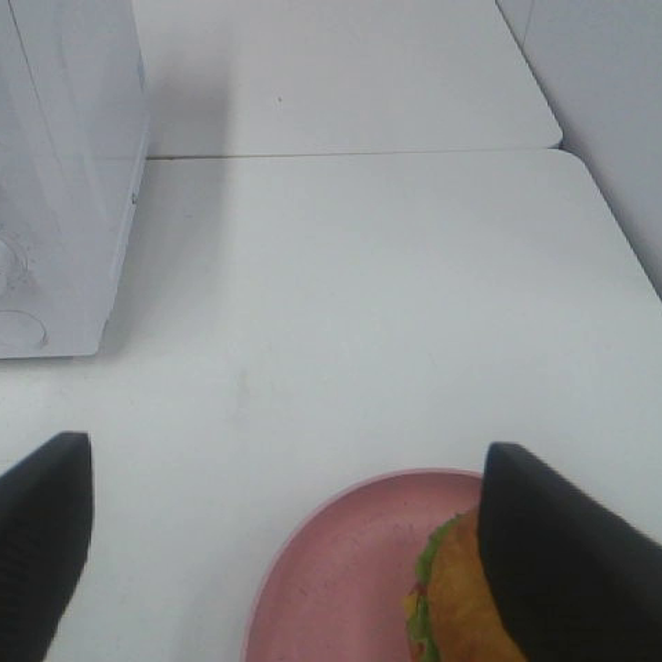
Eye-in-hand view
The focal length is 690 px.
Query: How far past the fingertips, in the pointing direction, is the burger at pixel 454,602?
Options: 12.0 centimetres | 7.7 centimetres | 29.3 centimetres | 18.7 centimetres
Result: 12.0 centimetres
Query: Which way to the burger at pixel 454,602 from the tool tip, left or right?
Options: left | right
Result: right
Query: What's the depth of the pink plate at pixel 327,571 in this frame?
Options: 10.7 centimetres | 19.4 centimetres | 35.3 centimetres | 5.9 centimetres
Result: 35.3 centimetres
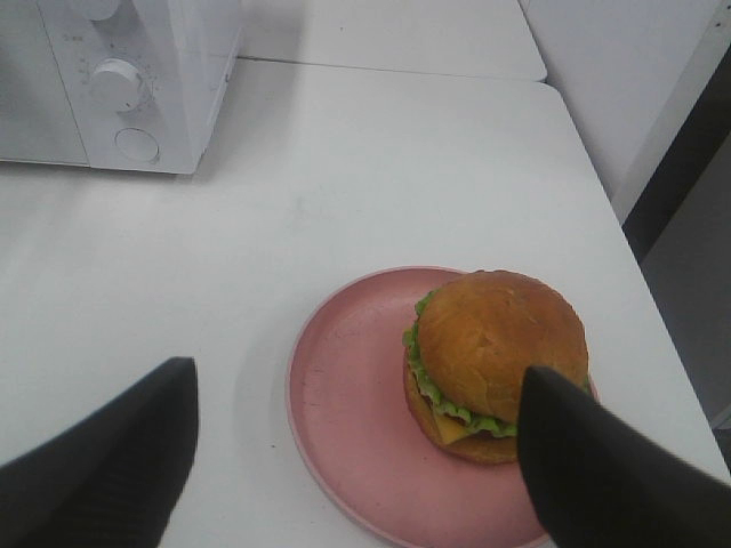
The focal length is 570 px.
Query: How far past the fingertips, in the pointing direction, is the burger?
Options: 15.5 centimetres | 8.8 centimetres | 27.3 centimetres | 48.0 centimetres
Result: 15.5 centimetres
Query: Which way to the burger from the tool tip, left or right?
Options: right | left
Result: right
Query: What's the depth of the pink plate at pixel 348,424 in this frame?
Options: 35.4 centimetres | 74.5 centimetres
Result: 35.4 centimetres
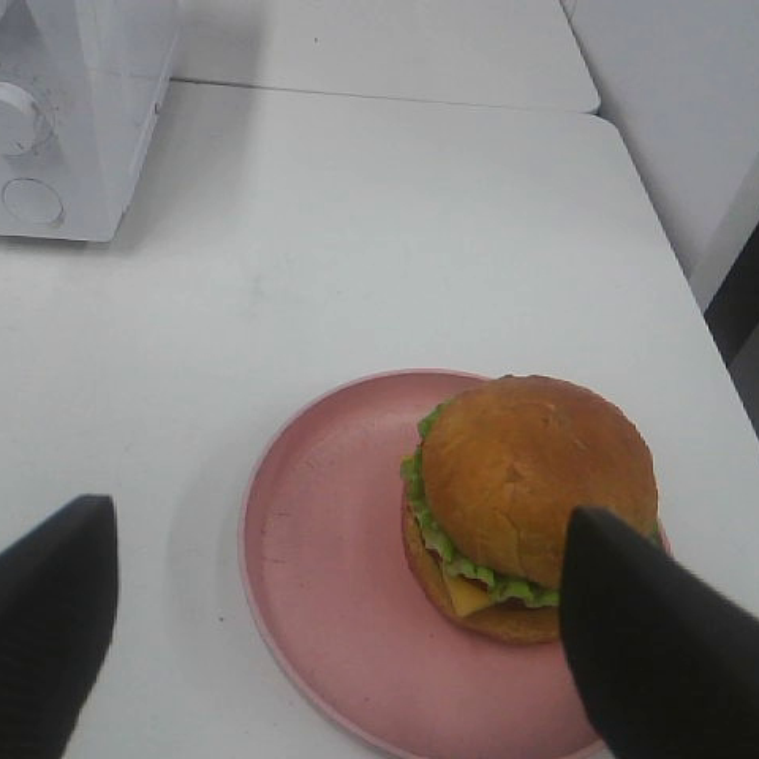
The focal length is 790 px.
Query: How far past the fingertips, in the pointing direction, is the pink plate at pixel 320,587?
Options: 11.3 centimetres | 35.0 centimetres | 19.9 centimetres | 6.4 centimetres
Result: 19.9 centimetres
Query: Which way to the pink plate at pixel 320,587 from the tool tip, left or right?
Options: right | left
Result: left
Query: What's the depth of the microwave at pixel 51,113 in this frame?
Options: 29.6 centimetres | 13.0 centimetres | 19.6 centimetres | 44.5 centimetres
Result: 44.5 centimetres
